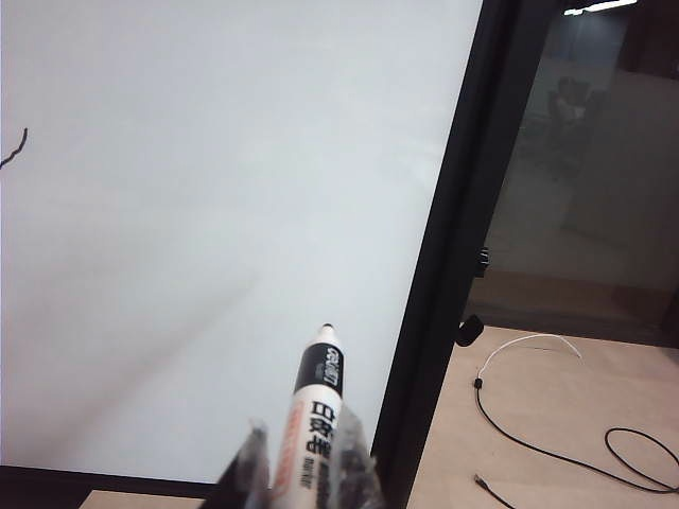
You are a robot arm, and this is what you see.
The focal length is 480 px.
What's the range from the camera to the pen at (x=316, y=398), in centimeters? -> Its depth is about 12cm.
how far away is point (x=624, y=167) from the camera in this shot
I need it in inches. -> Maybe 79in.
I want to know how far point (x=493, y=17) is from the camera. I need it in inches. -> Approximately 10in.
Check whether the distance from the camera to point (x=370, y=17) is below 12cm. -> Nope
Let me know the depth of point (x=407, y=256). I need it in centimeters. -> It's about 32cm away.
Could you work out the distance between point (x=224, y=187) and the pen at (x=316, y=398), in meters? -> Just about 0.20m.
